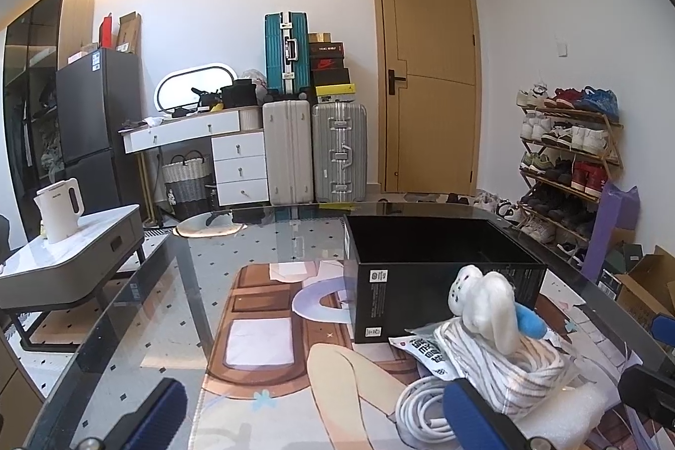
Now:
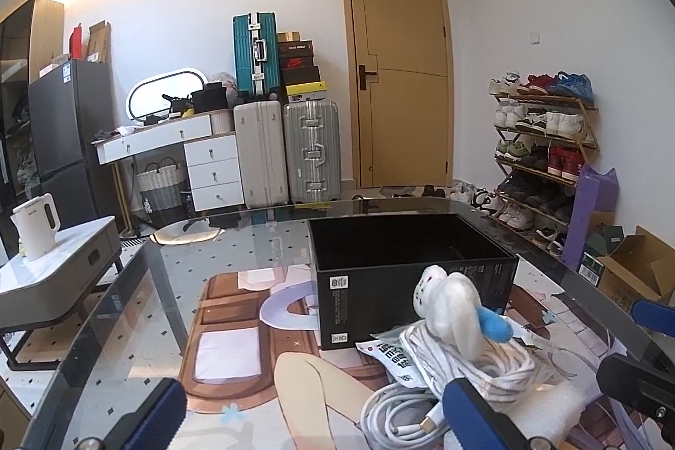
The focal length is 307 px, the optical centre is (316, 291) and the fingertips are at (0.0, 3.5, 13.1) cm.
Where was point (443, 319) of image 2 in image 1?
[483, 312]
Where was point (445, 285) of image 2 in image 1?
[485, 281]
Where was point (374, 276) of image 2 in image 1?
[412, 272]
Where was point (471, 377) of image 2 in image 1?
[506, 372]
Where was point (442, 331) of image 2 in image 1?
[481, 325]
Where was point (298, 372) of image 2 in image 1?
[331, 363]
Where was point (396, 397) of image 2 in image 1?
[430, 390]
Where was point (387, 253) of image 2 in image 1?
[420, 252]
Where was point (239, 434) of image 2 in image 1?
[270, 421]
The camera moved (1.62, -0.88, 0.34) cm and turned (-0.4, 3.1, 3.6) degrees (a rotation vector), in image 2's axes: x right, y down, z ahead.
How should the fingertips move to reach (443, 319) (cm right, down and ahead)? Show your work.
In image 1: (483, 312)
Lens distortion: too large to triangulate
Estimated depth ≈ 14.5 cm
Right of the camera ≈ 6.4 cm
Down from the camera ≈ 1.4 cm
From the fingertips = (right, down, depth) - fingertips = (6.4, 1.4, 14.5) - (0.0, 3.5, 13.1) = (6.4, -2.1, 1.4) cm
If I closed now, would that point be between the fingertips? no
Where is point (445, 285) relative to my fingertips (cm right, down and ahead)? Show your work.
In image 1: (485, 281)
Lens distortion: too large to triangulate
Estimated depth ≈ 15.0 cm
Right of the camera ≈ 6.7 cm
Down from the camera ≈ -0.3 cm
From the fingertips = (right, down, depth) - fingertips = (6.7, -0.3, 15.0) - (0.0, 3.5, 13.1) = (6.7, -3.8, 1.9) cm
If I closed now, would that point be between the fingertips? no
